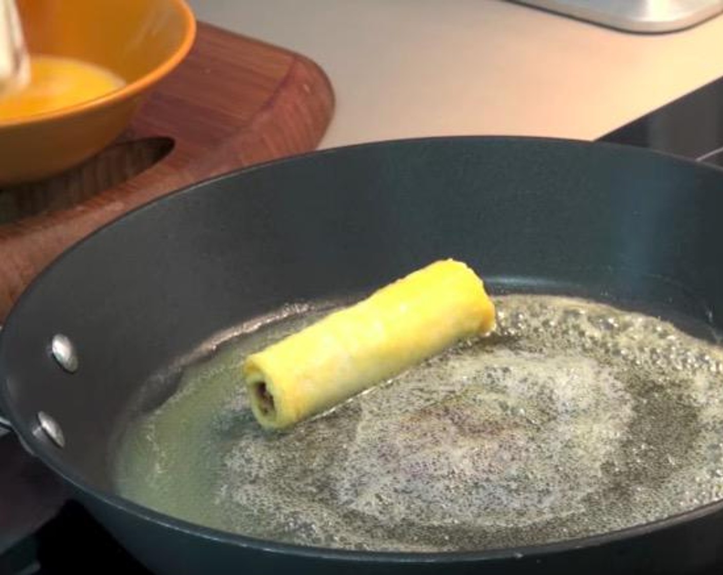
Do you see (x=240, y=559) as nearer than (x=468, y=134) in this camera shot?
Yes

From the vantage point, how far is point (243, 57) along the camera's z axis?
1054mm

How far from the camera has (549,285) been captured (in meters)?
0.84

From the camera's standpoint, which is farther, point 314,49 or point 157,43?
point 314,49

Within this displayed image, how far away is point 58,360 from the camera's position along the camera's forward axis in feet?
2.36

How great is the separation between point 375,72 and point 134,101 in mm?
280

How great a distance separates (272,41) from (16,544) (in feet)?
1.89

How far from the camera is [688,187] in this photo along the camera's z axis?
80 cm

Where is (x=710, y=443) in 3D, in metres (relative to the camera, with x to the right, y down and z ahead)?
(0.16, 0.07, 0.69)

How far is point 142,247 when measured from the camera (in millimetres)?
794

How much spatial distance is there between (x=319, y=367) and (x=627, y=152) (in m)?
0.22

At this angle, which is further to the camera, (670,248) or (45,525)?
(670,248)

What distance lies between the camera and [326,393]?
0.73 m

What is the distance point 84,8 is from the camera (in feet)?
3.29

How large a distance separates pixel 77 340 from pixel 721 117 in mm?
489

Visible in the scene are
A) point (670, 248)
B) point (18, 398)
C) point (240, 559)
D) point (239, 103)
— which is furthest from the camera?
point (239, 103)

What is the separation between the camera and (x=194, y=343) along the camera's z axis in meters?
0.81

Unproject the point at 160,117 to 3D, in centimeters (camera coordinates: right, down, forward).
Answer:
(-13, -11, 99)

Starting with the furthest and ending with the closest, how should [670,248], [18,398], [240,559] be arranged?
[670,248] > [18,398] > [240,559]

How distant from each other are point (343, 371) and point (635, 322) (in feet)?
0.55

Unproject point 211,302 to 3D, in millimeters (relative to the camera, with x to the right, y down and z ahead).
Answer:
(-83, 8, 823)

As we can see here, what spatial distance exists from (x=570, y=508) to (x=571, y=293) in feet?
0.67

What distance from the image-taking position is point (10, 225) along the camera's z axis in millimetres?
862
